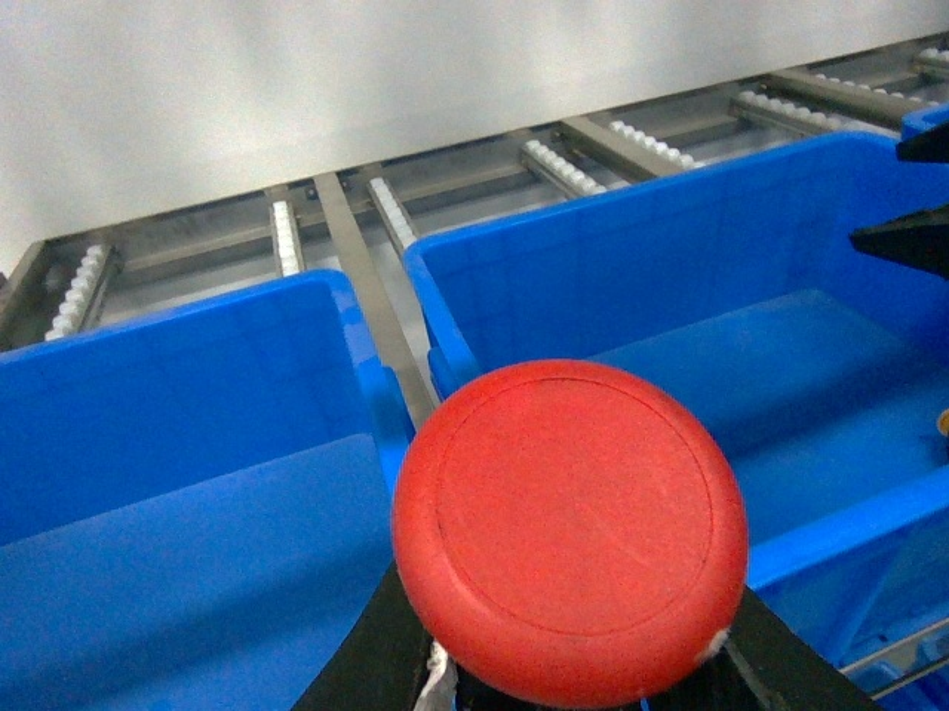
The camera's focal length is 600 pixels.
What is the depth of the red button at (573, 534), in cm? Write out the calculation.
Actual size ≈ 3.8 cm
Edges: (393, 534), (748, 534)
Size in the image = 748 - 393 = 355 px
Distance from the camera = focal length * actual size / size in the image = 600 * 3.8 / 355 = 6.4 cm
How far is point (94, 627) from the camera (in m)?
0.411
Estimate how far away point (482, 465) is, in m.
0.065
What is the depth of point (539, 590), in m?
0.059
